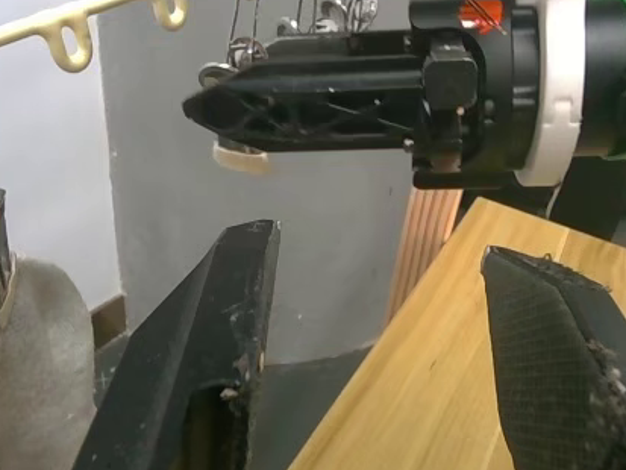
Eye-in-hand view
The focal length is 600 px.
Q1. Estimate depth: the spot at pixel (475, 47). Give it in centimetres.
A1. Around 15.6 centimetres.

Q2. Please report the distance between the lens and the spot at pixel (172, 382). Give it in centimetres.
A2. The camera is 6.4 centimetres from the spot at pixel (172, 382).

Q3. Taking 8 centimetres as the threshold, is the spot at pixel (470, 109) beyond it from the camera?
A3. Yes.

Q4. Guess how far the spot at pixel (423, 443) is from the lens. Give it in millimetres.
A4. That's 346 millimetres.

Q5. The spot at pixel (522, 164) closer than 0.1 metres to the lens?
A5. No.

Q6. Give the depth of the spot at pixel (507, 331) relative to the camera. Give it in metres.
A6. I'd say 0.093 metres.

